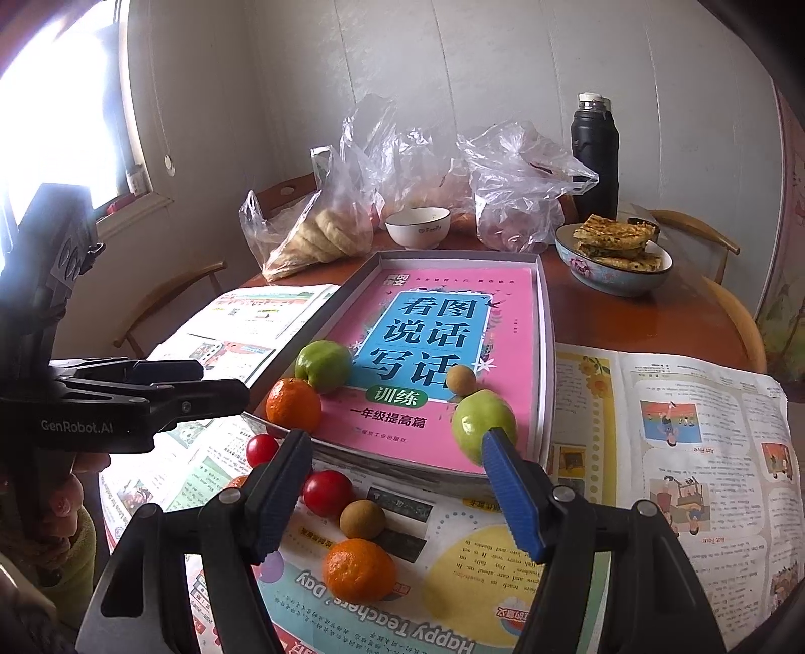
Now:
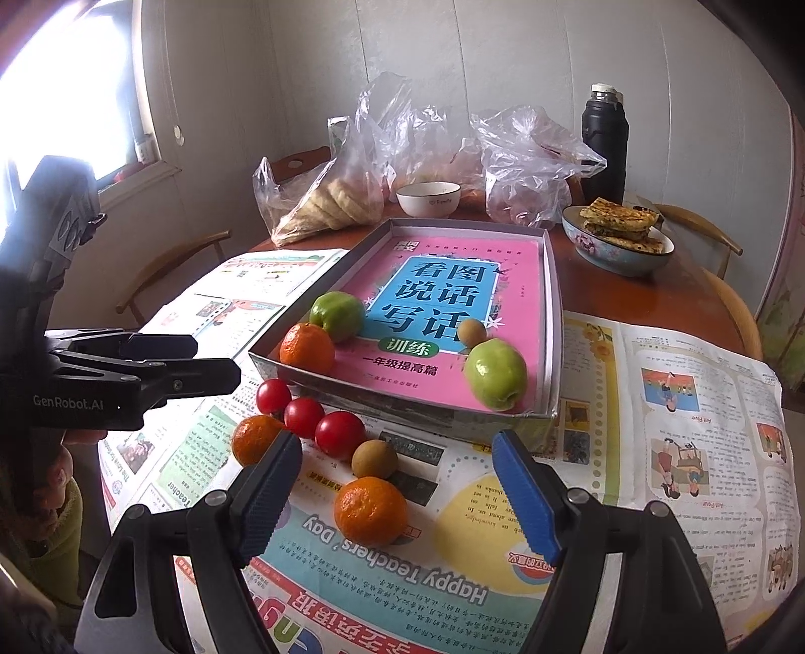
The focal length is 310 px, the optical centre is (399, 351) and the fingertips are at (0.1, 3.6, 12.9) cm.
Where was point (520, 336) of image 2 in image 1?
[512, 379]
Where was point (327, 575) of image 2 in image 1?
[320, 628]
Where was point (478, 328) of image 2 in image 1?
[467, 375]
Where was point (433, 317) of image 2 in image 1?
[422, 361]
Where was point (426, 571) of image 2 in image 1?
[415, 625]
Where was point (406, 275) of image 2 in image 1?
[395, 314]
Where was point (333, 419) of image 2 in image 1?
[320, 479]
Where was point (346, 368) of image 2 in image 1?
[334, 421]
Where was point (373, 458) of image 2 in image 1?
[360, 518]
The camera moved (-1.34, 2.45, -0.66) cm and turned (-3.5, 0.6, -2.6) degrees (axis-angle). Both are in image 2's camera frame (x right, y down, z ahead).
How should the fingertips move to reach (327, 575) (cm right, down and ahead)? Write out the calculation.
In image 1: (320, 628)
Lens distortion: too large to triangulate
Depth ~ 13.3 cm
Right of the camera ~ -3.9 cm
Down from the camera ~ 12.2 cm
Offset = (right, down, depth) - fingertips = (-3.9, 12.2, 13.3) - (0.1, 3.6, 12.9) = (-4.0, 8.6, 0.4) cm
Would closing now pinch that exact spot? no
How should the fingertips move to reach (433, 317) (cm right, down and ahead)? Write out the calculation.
In image 1: (422, 361)
Lens distortion: small
Without the rotation = (422, 361) rotated by (3.5, -0.6, 2.6) degrees = (419, 343)
Shift in y = 343 - 317 = 26 px
Pixels from centre = 343 - 351 = -8 px
Depth = (focal length * move down - pixels from centre * move ahead) / shift = (310 * 2.45 - (-8) * (-0.66)) / 26 = (759.5 - 5.28) / 26 = 754.22 / 26 = 29.0 cm
Right of the camera ~ 3.3 cm
Down from the camera ~ -3.3 cm
Offset = (right, down, depth) - fingertips = (3.3, -3.3, 29.0) - (0.1, 3.6, 12.9) = (3.2, -6.9, 16.1) cm
Would closing now pinch that exact spot? no
